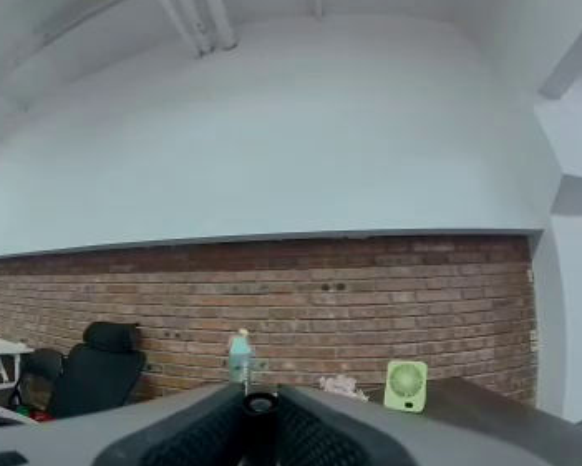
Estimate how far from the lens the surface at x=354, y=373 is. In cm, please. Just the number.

99.0

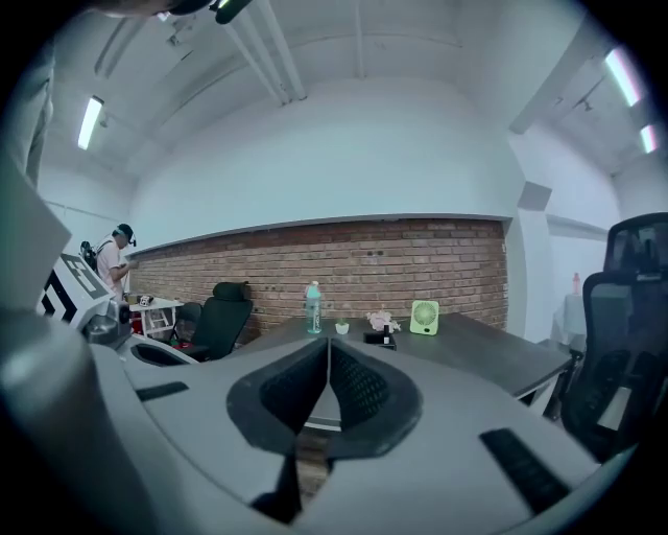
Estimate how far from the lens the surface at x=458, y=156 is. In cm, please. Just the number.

86.2

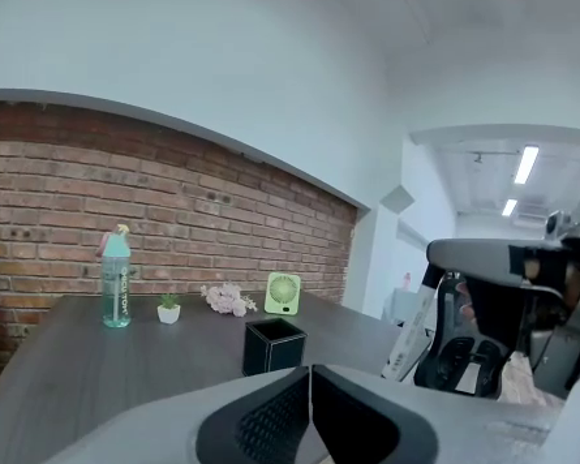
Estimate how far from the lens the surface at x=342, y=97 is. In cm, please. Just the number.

120.7

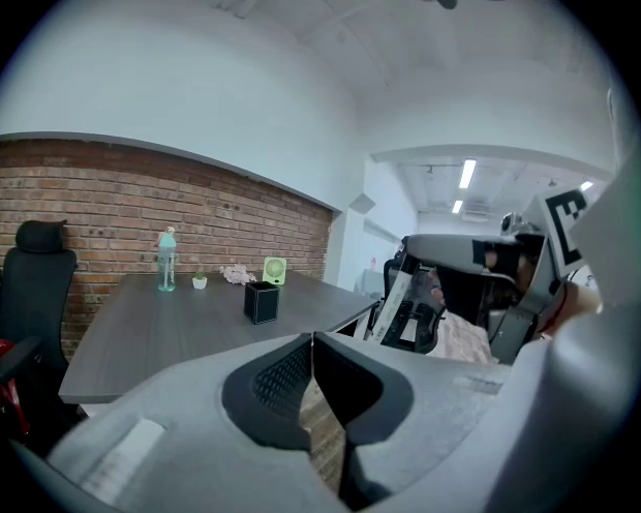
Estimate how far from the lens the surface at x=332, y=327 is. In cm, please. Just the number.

53.4

